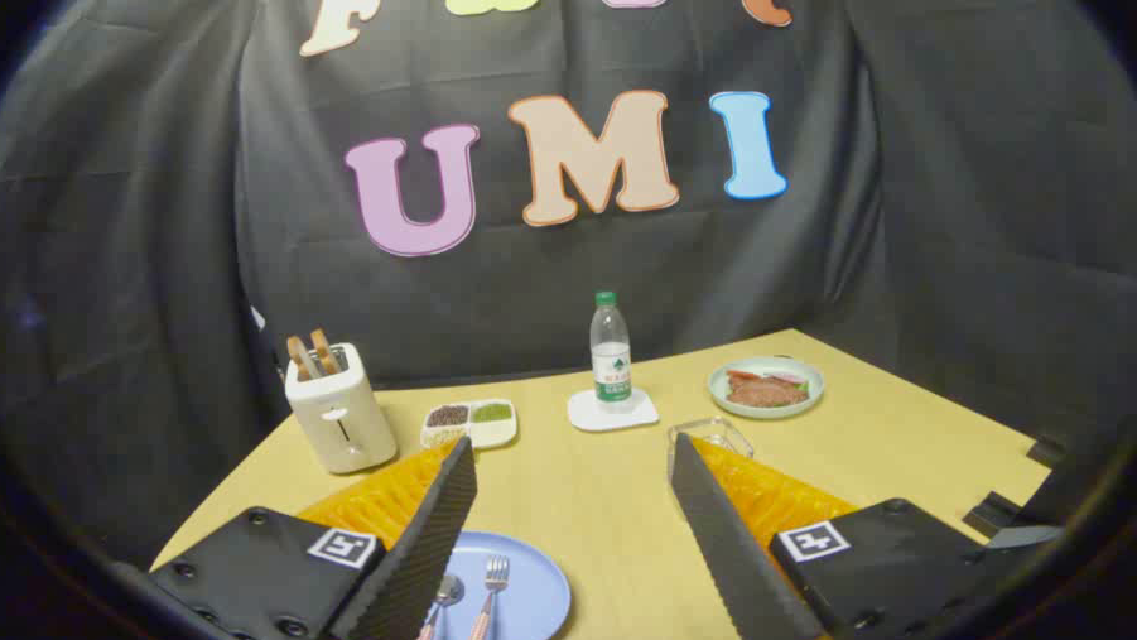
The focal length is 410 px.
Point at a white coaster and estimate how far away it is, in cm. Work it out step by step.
Pixel: (597, 418)
Edges: (568, 411), (654, 407)
Span in pixels = √((654 - 568)² + (411 - 407)²) = 86 px
True span ≈ 14.8 cm
Distance from the camera = focal length · true span / span in pixels = 410 · 14.8 / 86 = 70.6 cm
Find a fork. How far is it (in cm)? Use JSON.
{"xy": [496, 580], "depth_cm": 30.5}
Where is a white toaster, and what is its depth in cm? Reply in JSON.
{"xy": [338, 415], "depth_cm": 47.4}
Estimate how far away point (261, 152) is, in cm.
77.3
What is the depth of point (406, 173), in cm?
84.2
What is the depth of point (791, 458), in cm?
46.0
